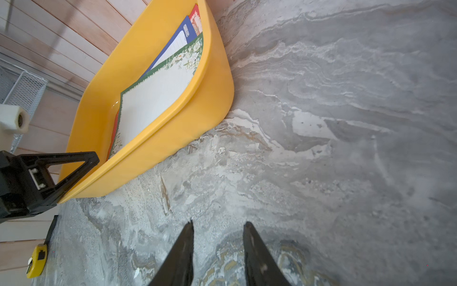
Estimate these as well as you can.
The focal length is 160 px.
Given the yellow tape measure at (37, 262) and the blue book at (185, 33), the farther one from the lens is the yellow tape measure.
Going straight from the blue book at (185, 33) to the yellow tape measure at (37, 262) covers 604 mm.
